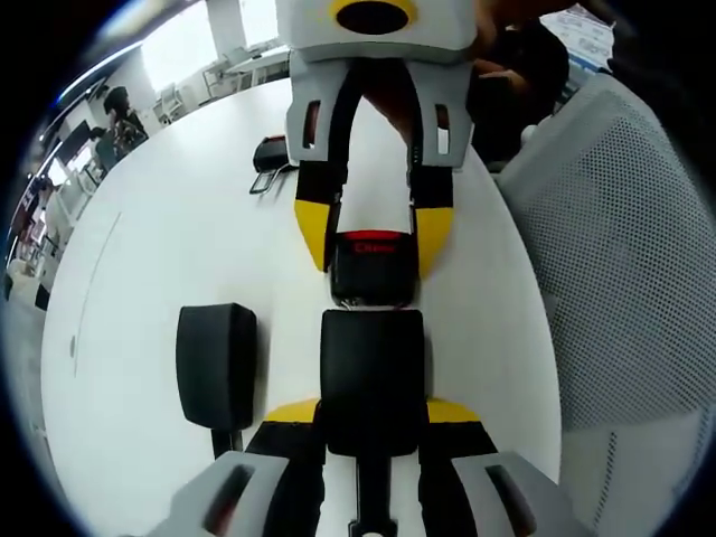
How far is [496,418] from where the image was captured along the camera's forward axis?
11.3 cm

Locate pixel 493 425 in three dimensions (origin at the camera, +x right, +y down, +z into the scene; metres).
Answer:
(0.075, 0.084, 0.112)

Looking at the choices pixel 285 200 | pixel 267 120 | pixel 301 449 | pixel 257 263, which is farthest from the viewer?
pixel 267 120

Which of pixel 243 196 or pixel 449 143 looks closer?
pixel 449 143

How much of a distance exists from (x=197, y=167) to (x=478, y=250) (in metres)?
0.350

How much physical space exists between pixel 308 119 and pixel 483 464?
0.163m

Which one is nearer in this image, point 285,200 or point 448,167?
point 448,167

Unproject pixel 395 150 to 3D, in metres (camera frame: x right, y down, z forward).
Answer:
(0.027, -0.140, 0.215)

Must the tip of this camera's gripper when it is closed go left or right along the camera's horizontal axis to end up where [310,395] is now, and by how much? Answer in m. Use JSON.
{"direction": "left", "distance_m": 0.037}

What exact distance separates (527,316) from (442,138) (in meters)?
0.128

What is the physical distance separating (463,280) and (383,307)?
60 millimetres

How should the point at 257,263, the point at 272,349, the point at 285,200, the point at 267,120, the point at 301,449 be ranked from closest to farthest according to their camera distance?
the point at 301,449, the point at 272,349, the point at 257,263, the point at 285,200, the point at 267,120

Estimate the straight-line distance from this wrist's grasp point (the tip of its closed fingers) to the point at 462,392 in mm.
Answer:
52

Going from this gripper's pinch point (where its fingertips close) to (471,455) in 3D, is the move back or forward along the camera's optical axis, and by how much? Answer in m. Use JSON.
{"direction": "back", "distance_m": 0.060}

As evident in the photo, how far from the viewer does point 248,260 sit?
16.2 cm

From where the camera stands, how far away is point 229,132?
0.874 feet

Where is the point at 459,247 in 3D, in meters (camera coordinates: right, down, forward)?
(0.065, -0.028, 0.163)

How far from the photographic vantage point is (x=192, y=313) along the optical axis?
0.112m

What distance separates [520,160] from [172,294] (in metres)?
0.346

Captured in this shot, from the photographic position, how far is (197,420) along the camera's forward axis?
9.5 cm

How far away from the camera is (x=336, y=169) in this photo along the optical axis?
4.55 inches

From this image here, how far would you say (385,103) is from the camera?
0.366 feet

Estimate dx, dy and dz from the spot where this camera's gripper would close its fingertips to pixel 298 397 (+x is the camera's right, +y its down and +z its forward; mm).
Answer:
(-45, 6, 7)

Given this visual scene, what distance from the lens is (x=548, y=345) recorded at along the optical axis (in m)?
0.130

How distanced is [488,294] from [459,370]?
0.183 feet

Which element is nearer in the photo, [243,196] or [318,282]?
[318,282]

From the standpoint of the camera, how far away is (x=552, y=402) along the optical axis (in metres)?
0.113
